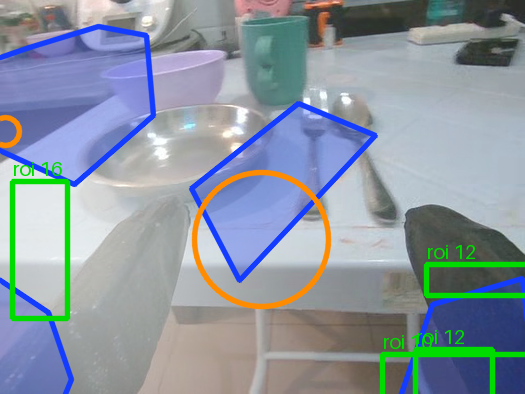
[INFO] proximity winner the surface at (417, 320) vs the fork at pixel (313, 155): fork at pixel (313, 155)
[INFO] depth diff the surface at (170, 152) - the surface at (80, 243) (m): 0.091
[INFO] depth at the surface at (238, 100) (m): 0.466
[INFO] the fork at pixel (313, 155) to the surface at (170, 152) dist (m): 0.132
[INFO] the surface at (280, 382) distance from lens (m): 0.836
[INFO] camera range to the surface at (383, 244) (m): 0.195
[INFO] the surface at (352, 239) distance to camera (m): 0.202
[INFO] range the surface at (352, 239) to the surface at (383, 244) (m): 0.018
